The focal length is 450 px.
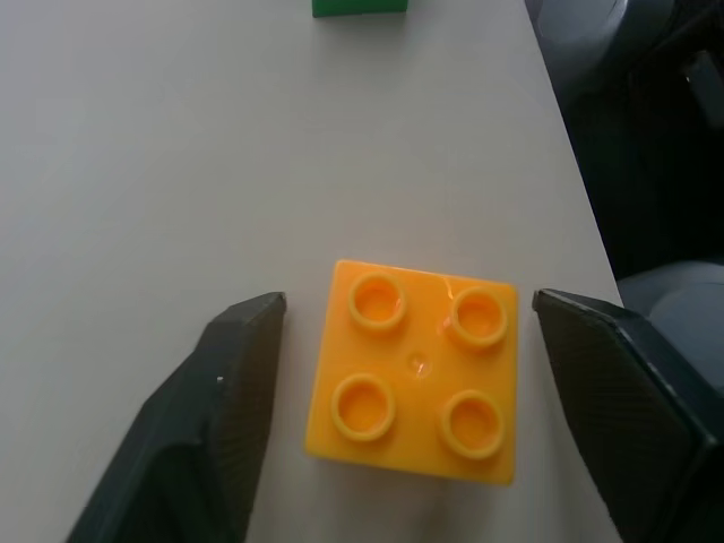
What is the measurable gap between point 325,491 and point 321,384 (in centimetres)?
2.9

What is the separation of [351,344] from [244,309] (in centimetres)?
2.6

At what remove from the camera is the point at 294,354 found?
102 mm

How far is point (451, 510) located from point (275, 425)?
40 mm

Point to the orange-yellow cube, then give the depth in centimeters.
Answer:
(414,382), 7.8 centimeters

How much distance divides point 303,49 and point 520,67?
69 millimetres

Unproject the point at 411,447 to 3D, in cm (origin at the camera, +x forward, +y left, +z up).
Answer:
(7.7, -0.9, -3.0)

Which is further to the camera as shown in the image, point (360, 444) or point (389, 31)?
point (389, 31)

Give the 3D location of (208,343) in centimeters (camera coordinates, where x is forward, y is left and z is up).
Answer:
(7.6, 2.6, -1.2)

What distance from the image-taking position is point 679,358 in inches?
2.55

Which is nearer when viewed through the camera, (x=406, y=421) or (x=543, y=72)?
(x=406, y=421)

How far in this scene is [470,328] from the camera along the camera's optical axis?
0.083 meters

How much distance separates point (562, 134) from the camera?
0.130 metres

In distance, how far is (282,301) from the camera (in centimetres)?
10.0

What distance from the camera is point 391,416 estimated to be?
0.074m

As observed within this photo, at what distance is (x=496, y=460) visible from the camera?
7.7 cm

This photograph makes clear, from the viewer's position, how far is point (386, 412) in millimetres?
74
